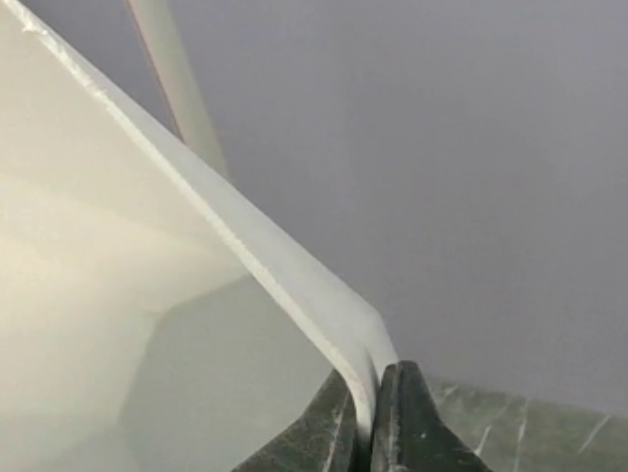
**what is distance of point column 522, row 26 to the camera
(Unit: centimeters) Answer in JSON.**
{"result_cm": 63.9}

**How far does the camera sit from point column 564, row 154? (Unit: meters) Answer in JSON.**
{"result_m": 0.685}

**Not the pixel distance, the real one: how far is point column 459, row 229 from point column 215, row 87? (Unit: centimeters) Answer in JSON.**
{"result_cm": 29.7}

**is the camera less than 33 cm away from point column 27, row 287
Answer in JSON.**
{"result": true}

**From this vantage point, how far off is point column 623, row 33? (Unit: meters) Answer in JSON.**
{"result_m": 0.601}

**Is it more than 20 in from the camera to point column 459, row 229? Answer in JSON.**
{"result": true}

